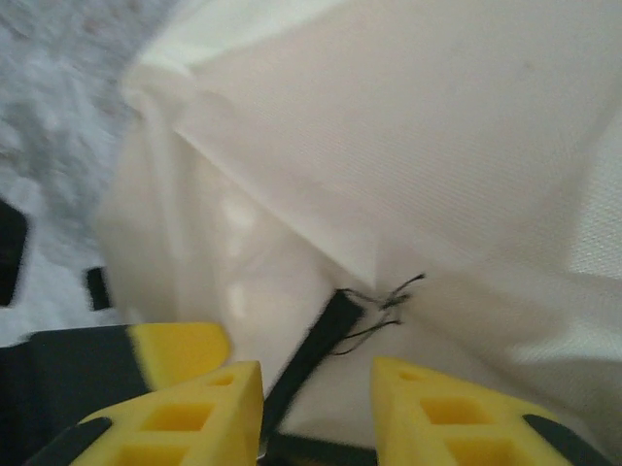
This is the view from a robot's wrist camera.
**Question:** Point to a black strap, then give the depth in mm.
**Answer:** (x=311, y=354), 139 mm

